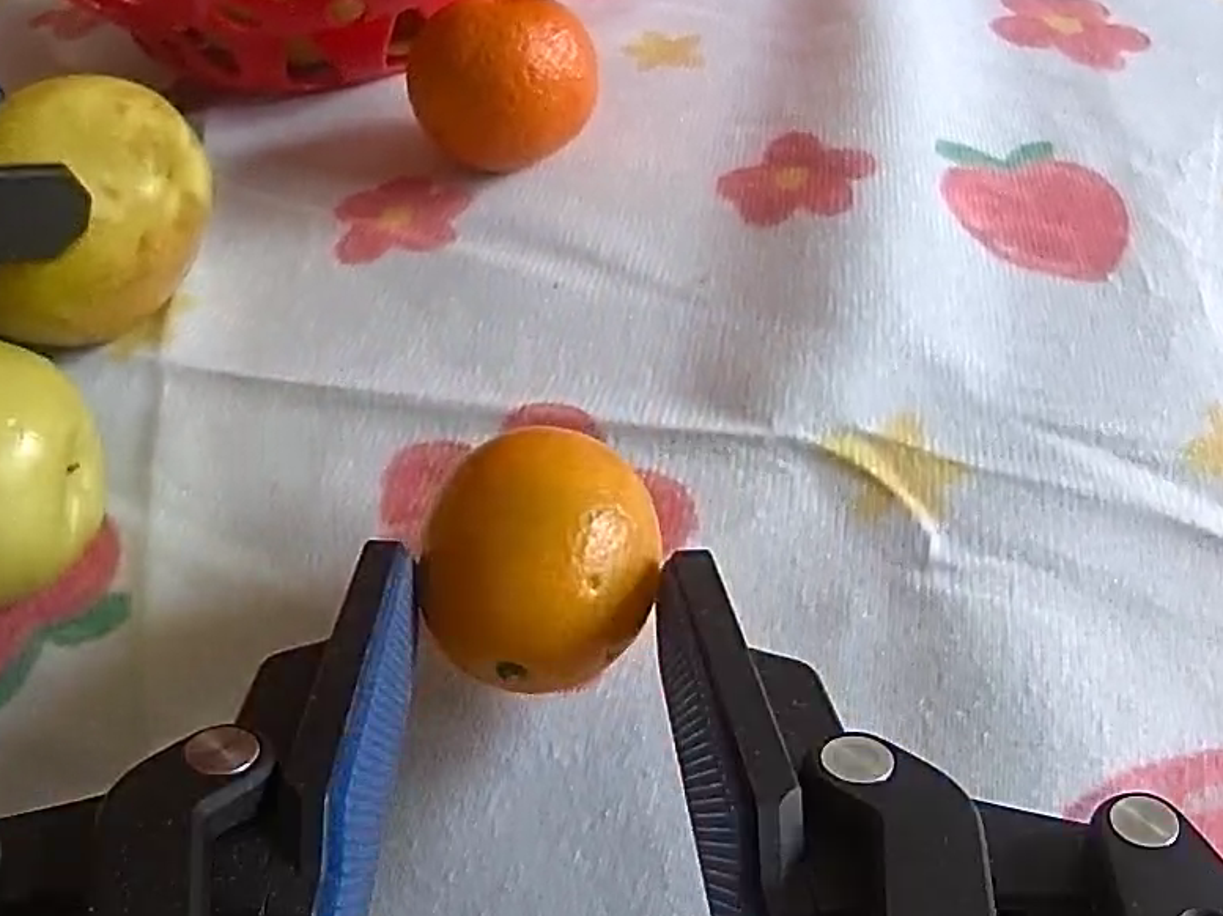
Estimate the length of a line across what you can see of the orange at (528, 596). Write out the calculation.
Physical span ≈ 3.4 cm
Endpoints: (499, 686), (583, 434)
Apparent span = √((583 − 499)² + (686 − 434)²) = 266 px
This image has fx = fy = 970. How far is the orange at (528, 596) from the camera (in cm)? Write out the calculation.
Distance = focal length × physical span ÷ apparent span = 970 × 3.4 ÷ 266 = 12.4 cm
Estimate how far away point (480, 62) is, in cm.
21.2
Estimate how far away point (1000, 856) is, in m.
0.066
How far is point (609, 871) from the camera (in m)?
0.116
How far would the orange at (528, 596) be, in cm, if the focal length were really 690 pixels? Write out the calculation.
Distance = focal length × physical span ÷ apparent span = 690 × 3.4 ÷ 266 = 8.8 cm
